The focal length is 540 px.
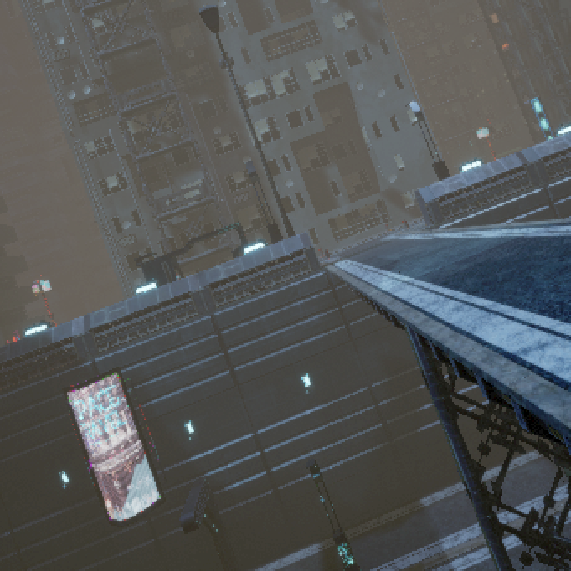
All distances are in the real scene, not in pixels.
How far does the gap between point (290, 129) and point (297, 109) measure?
1683mm

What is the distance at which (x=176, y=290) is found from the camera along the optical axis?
27402mm

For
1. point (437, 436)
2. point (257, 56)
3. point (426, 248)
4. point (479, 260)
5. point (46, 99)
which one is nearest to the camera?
point (479, 260)

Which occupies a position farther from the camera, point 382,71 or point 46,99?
point 46,99

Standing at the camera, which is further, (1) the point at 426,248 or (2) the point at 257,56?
(2) the point at 257,56

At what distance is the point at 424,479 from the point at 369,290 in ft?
58.8

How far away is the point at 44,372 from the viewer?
27.5 meters

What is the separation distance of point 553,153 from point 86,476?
28.2 meters

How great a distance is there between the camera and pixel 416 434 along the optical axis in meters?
27.3

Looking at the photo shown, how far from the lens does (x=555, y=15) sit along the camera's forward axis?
42.1 m

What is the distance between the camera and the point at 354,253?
28576mm

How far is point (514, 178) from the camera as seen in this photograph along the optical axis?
88.2 ft

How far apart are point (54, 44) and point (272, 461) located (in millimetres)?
34028

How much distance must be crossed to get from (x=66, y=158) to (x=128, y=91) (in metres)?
34.3

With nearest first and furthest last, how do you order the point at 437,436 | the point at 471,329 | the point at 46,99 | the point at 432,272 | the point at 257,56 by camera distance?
the point at 471,329 < the point at 432,272 < the point at 437,436 < the point at 257,56 < the point at 46,99

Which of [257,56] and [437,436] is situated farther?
[257,56]

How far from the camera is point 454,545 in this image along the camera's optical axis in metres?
23.5

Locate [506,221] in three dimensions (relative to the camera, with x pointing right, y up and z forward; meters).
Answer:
(11.29, 3.35, 26.43)

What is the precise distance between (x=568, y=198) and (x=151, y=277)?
22232 mm

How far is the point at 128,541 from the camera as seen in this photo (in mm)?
27805

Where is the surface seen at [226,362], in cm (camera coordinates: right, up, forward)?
(-274, -347, 2710)

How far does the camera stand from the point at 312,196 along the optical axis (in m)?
41.9

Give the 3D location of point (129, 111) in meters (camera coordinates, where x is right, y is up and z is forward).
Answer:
(-11.04, 12.61, 37.45)
